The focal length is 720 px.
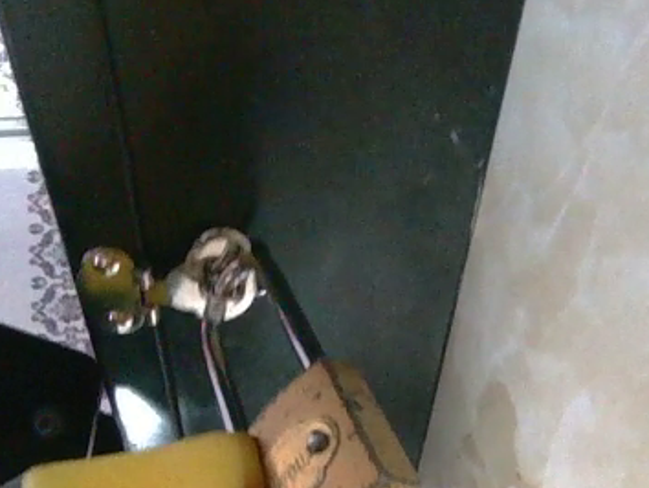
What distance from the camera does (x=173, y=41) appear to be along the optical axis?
125 mm

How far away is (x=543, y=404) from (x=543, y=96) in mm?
57

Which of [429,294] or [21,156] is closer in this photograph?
[429,294]

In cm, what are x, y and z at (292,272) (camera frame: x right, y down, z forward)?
(-0.7, 0.7, 16.5)

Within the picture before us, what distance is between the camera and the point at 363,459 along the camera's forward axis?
0.091 m

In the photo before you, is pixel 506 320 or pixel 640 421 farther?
pixel 506 320

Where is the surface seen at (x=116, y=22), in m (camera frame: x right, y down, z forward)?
(-0.033, -0.035, 0.122)

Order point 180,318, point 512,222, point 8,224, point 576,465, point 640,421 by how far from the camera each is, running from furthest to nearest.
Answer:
point 8,224
point 180,318
point 512,222
point 576,465
point 640,421

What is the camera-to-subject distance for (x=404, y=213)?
0.521 feet

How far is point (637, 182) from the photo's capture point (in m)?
0.098

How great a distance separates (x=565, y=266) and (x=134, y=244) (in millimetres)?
86

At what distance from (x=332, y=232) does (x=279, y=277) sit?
0.054 ft

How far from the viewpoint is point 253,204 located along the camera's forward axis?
150 mm

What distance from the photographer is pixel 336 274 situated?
16.8 cm

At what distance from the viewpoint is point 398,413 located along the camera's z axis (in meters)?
0.210

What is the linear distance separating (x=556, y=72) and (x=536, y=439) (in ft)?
0.228

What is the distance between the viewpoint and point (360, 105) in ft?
0.455

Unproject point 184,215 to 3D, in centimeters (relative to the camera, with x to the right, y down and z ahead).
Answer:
(-2.8, -0.5, 15.0)

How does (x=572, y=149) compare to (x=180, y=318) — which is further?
(x=180, y=318)

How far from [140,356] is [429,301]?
0.235 feet

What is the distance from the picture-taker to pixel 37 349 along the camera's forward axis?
7.51 inches

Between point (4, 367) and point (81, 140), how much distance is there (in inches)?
2.99

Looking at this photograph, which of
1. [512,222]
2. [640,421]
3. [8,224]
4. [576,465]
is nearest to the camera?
[640,421]
